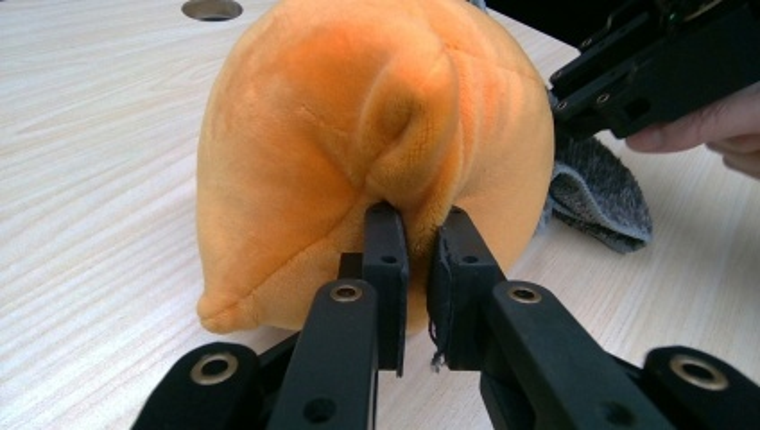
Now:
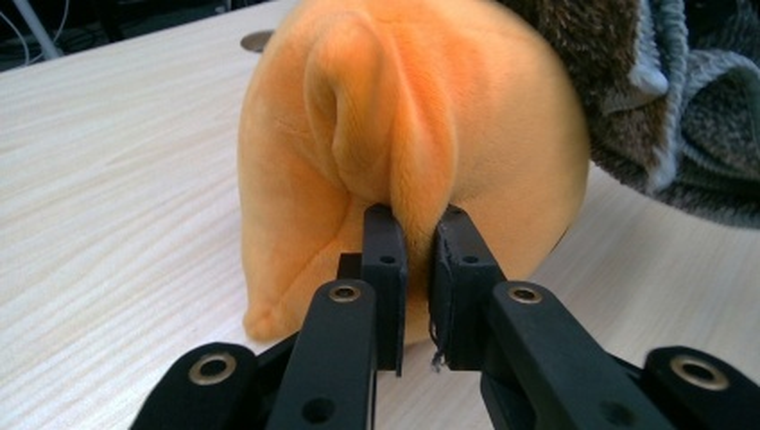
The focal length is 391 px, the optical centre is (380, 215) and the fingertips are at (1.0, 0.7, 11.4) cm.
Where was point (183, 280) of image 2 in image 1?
[109, 263]
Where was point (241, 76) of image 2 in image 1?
[180, 44]
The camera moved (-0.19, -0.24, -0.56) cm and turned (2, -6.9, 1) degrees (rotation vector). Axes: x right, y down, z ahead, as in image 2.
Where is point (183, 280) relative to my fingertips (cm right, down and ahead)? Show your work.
In image 1: (109, 263)
Lens distortion: small
Without the rotation = (109, 263) rotated by (-2, 6.9, -1) degrees = (173, 277)
Shift in x = 173 − 183 = -10 px
Pixels from centre = 173 − 380 = -207 px
Depth = (focal length × move right − pixels from centre × move ahead) ÷ shift = (391 × (-0.19) − (-207) × (-0.56)) ÷ (-10) = (-74.29 − 115.92) ÷ (-10) = -190.21 ÷ (-10) = 19.0 cm
Right of the camera = (x − centre x) × depth ÷ focal length = (183 − 380) × 19.0 ÷ 391 = -9.6 cm
Down from the camera = (y − centre y) × depth ÷ focal length = (280 − 215) × 19.0 ÷ 391 = 3.2 cm
Offset = (right, down, depth) − fingertips = (-9.6, 3.2, 19.0) − (1.0, 0.7, 11.4) = (-10.6, 2.5, 7.6) cm
Would the fingertips close on that exact spot? no
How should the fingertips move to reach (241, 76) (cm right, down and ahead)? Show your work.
In image 1: (180, 44)
Lens distortion: small
Without the rotation = (180, 44) rotated by (-2, 6.9, -1) degrees = (236, 71)
Shift in x = 236 − 241 = -5 px, too small to triangulate
Estimated depth ≈ 31.7 cm
Right of the camera ≈ -11.4 cm
Down from the camera ≈ -11.4 cm
Offset = (right, down, depth) − fingertips = (-11.4, -11.4, 31.7) − (1.0, 0.7, 11.4) = (-12.4, -12.1, 20.3) cm
Would the fingertips close on that exact spot? no
